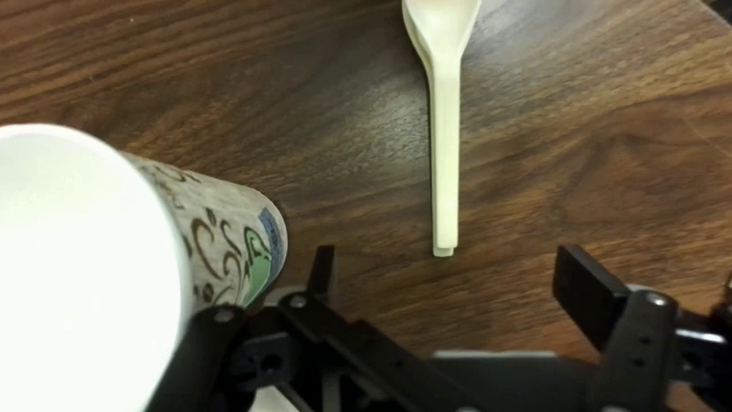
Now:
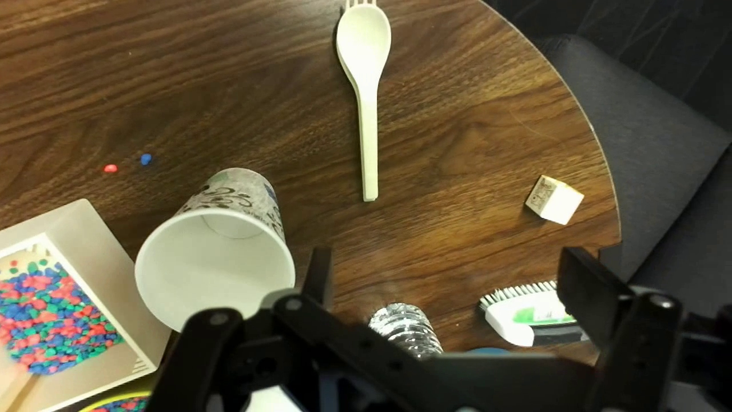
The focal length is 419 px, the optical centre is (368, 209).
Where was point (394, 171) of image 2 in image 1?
[486, 210]
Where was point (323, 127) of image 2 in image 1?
[376, 132]
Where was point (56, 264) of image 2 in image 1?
out of view
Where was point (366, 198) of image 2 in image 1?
[438, 247]
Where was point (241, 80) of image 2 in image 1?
[266, 59]
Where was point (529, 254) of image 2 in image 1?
out of view
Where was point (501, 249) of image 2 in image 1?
hidden
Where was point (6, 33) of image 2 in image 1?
out of view
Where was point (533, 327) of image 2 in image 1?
out of view
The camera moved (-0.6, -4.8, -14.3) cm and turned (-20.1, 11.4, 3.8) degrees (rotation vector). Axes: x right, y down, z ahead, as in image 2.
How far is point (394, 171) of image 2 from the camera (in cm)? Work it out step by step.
In image 1: (486, 210)
Lens distortion: small
With the camera's turn undone = (486, 210) rotated by (20.1, -11.4, -3.8) degrees = (398, 54)
Parallax in y = 54 - 171 = -117 px
Pixels from centre = 54 - 209 = -155 px
Depth = (focal length * move down - pixels from centre * move ahead) / parallax = (419 * (-4.8) - (-155) * (-14.3)) / (-117) = (-2011.2 - 2216.5) / (-117) = -4227.7 / (-117) = 36.1 cm
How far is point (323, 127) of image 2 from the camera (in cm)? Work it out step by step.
In image 1: (376, 132)
Lens distortion: small
With the camera's turn undone = (376, 132) rotated by (20.1, -11.4, -3.8) degrees = (274, -39)
Parallax in y = -39 - 127 = -166 px
Pixels from centre = -39 - 209 = -248 px
Depth = (focal length * move down - pixels from centre * move ahead) / parallax = (419 * (-4.8) - (-248) * (-14.3)) / (-166) = (-2011.2 - 3546.4) / (-166) = -5557.6 / (-166) = 33.5 cm
